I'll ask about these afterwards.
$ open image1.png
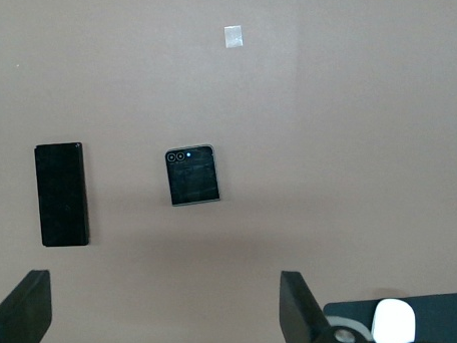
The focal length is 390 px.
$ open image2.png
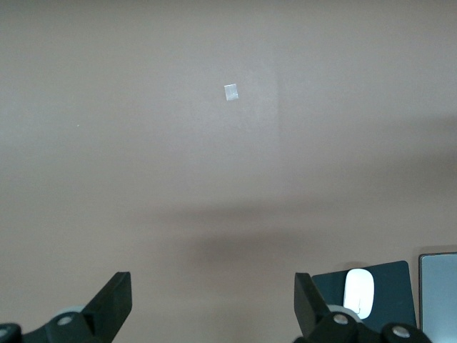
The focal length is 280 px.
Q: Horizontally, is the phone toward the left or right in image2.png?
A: right
